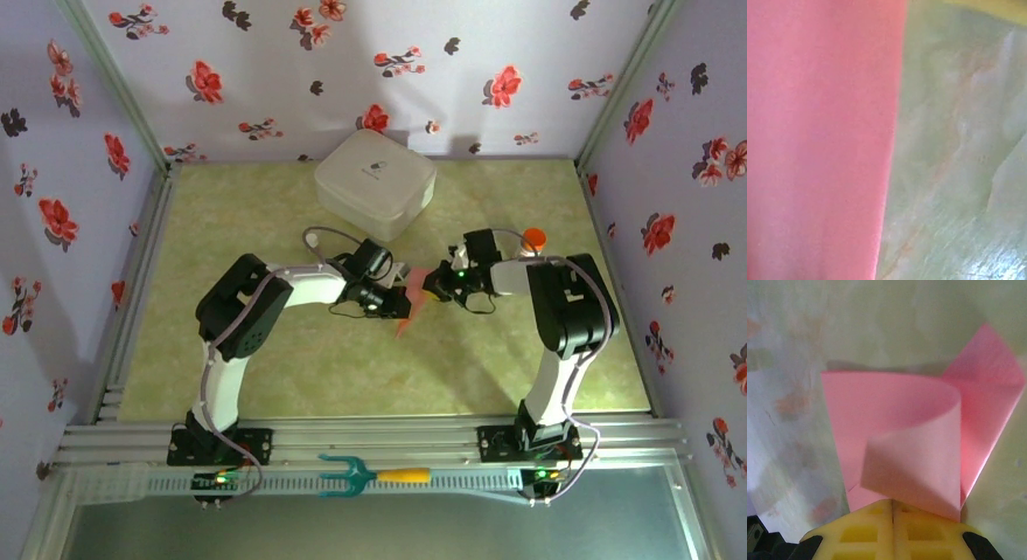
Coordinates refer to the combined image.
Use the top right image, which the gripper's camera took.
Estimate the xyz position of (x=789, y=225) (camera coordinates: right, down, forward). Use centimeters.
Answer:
(-1.7, 1.5, 8.4)

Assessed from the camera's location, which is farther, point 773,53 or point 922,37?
point 922,37

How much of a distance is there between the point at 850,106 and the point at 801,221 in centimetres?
2.2

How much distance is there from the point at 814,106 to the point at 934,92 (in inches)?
1.31

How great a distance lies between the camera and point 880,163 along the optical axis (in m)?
0.099

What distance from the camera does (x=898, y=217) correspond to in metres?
0.106

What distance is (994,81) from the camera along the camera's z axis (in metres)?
0.126

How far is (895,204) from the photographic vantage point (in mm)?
105

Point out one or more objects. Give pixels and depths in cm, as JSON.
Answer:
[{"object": "layered pink folds", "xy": [793, 128], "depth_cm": 8.2}]

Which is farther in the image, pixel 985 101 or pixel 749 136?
pixel 985 101

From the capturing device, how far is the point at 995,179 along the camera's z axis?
134 mm

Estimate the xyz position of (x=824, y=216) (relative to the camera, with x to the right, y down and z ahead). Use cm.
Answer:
(-1.1, 1.4, 9.0)

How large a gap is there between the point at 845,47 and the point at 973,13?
4.0 centimetres

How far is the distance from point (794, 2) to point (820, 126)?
0.82 inches

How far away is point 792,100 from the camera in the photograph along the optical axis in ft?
0.265

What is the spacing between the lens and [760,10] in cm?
7.4

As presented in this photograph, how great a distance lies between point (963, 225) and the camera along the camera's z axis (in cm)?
12.6

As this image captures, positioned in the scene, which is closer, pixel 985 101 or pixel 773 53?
pixel 773 53
